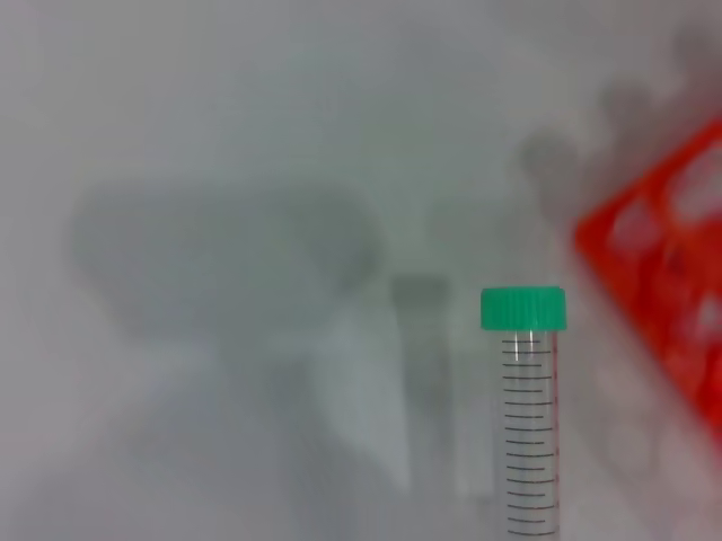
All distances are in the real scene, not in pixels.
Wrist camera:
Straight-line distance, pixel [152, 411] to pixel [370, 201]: 105 mm.
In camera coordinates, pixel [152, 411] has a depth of 230 mm.
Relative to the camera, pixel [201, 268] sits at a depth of 239 mm.
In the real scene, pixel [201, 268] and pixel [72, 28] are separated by 97 mm, point to point.
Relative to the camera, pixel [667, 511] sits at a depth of 244 mm.
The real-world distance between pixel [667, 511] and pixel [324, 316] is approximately 139 mm.
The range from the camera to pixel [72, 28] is 246 mm.
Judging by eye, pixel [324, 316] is 241 mm from the camera.
